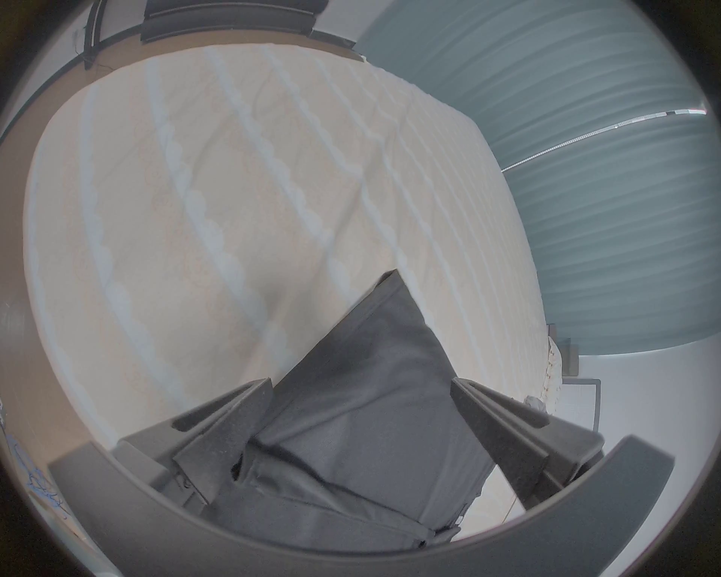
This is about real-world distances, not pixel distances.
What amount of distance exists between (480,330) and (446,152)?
0.39 m

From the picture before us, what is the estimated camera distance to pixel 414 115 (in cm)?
32.5

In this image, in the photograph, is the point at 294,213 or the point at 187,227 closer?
the point at 187,227

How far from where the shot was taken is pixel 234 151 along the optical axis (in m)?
0.13

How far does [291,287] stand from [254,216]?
2.47 inches

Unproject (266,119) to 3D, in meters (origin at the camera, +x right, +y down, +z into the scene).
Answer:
(-0.093, -0.169, 0.146)

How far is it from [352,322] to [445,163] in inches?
15.55

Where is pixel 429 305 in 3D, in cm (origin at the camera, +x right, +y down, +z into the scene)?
(8.7, 2.1, 23.4)

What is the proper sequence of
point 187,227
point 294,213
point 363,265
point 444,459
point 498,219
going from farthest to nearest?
point 498,219 > point 444,459 > point 363,265 > point 294,213 > point 187,227

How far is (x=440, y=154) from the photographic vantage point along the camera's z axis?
344 millimetres

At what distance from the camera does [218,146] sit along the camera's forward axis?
118 millimetres

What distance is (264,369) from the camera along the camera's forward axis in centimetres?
12.2

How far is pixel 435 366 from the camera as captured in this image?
0.21 metres

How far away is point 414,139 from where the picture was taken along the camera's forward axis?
294 millimetres

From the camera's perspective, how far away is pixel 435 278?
0.25m

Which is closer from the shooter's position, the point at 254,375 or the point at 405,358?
the point at 254,375

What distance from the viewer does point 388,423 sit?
0.17 meters

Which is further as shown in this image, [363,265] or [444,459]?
[444,459]

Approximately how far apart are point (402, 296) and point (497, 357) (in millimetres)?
339

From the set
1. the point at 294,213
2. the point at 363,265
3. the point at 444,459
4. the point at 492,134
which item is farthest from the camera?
the point at 492,134

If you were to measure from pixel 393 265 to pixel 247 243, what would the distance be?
0.465 ft

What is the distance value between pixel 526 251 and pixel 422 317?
3.185 feet

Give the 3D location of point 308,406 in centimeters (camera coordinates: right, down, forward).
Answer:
(-3.7, 8.6, 12.7)
